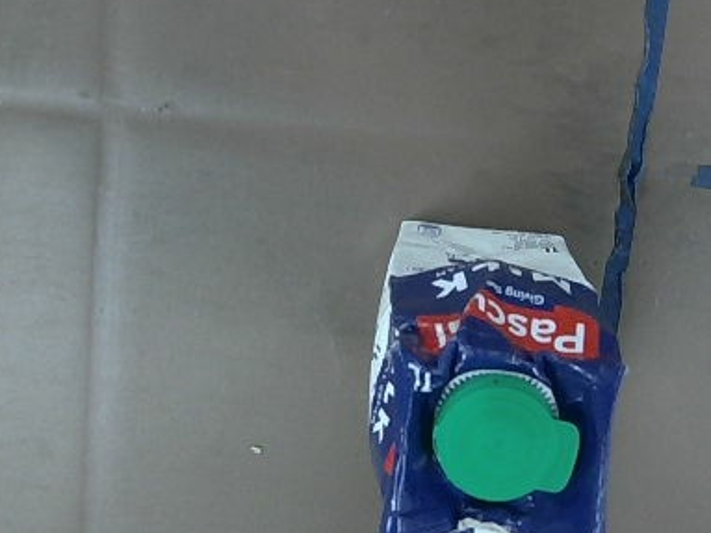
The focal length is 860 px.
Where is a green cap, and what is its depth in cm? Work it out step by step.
Position in the image: (504, 450)
Edges: (435, 435), (578, 435)
Size in the image = 578 − 435 = 143 px
Physical size ≈ 3.5 cm
Distance from the camera = focal length × physical size ÷ size in the image = 860 × 3.5 ÷ 143 = 21.0 cm
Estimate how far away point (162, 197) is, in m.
0.394
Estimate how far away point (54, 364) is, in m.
0.412
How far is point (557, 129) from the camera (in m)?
0.381
